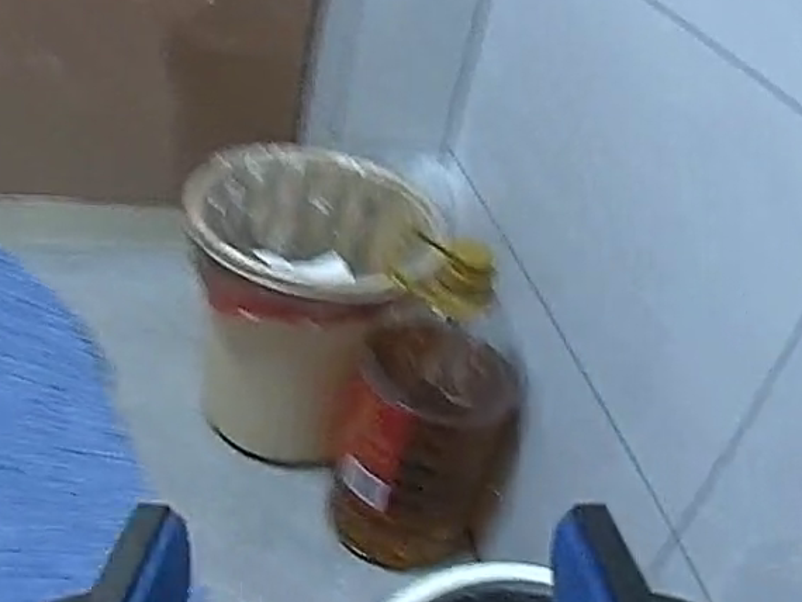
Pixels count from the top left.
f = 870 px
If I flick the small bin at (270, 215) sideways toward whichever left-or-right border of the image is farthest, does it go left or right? right
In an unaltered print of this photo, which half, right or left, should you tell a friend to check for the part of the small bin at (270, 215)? left
